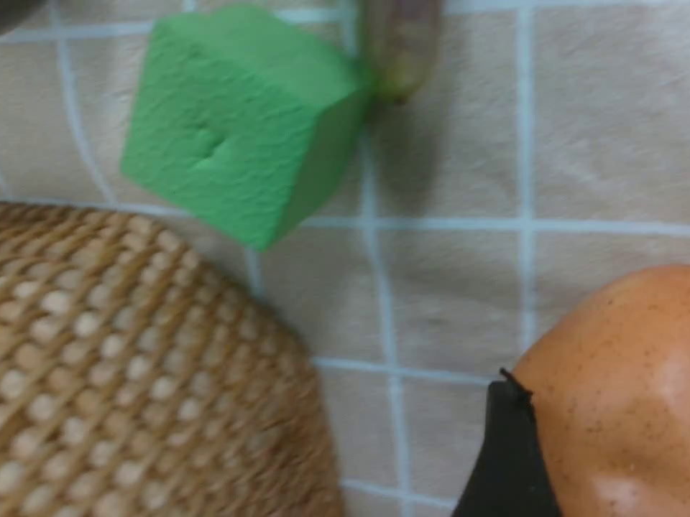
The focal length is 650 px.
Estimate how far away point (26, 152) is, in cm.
19.0
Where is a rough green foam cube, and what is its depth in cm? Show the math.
Pixel: (233, 121)
Endpoints: (142, 71), (342, 171)
Size in pixels = sqrt((342 - 142)**2 + (171 - 71)**2) = 224 px
Actual size ~ 4.5 cm
Depth = focal length * actual size / size in pixels = 650 * 4.5 / 224 = 13.1 cm
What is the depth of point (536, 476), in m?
0.082
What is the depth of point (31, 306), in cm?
15.1
